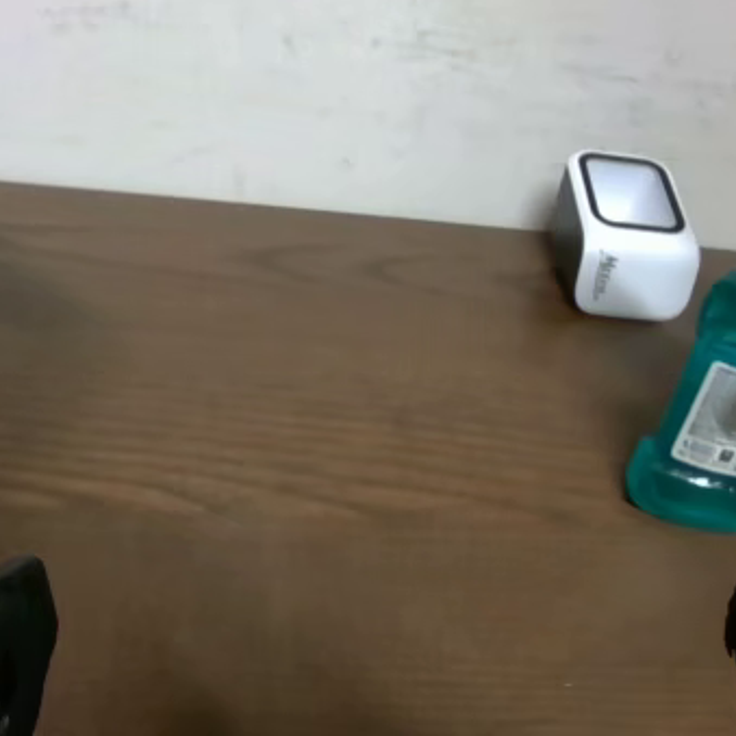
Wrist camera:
How far is the Listerine bottle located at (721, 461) displaced sideways from the gripper fingers? Right by 155 millimetres.
Along the approach axis only, how far from the fingertips to the Listerine bottle? Around 198 millimetres.
